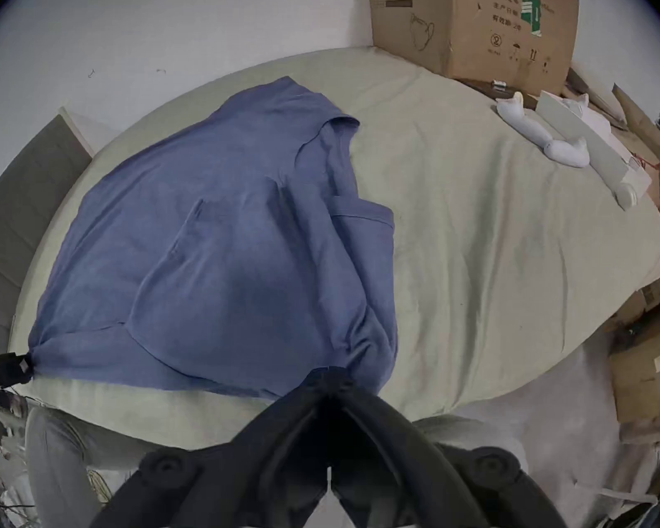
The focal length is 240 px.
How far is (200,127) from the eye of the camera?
0.39 m

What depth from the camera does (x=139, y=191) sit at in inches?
11.98

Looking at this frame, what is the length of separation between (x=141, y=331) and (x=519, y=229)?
0.38 meters

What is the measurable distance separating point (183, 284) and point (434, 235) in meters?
0.23

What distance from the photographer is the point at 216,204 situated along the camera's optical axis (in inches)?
9.29

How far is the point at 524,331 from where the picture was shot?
0.462 ft

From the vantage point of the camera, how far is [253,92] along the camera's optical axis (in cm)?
45.2

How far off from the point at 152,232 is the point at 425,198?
0.31 m

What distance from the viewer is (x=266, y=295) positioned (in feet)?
0.59

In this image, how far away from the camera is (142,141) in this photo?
46.8 centimetres

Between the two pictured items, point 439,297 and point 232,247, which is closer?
point 439,297

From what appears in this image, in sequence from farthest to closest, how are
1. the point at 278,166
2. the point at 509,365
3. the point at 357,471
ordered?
the point at 278,166 → the point at 509,365 → the point at 357,471

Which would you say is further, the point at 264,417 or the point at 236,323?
the point at 236,323

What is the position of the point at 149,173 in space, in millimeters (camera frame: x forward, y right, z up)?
(328, -328, 169)

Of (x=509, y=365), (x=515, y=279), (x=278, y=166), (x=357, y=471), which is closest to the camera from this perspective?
(x=357, y=471)

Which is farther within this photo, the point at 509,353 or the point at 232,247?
the point at 232,247

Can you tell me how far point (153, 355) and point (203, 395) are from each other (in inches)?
2.44

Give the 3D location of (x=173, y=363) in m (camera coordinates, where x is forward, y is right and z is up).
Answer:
(0.160, -0.134, -0.084)

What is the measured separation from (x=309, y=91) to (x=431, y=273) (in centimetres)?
43.7

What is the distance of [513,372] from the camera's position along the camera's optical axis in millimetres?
131

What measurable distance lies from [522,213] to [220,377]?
0.32 m

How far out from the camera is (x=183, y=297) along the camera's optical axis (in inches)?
7.33

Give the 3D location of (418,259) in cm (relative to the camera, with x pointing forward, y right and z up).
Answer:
(18.0, 7.1, 0.4)
